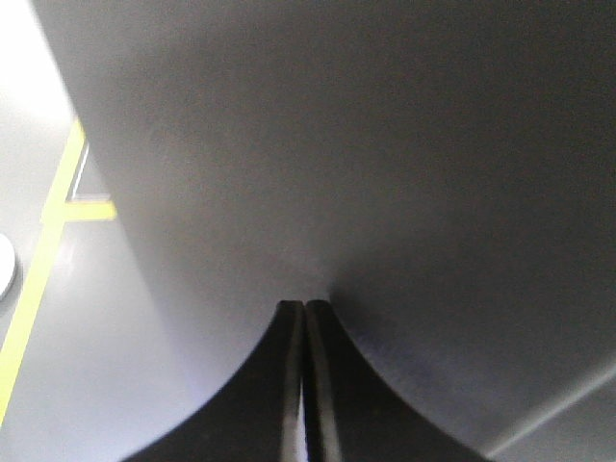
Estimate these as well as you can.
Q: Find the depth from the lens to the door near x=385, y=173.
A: Approximately 10.2 cm
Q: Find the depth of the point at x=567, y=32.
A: Approximately 6.9 cm
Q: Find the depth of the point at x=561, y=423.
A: Approximately 9.9 cm
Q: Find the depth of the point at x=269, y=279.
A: Approximately 16.0 cm
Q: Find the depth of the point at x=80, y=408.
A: Approximately 105.9 cm
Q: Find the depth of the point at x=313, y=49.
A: Approximately 10.0 cm
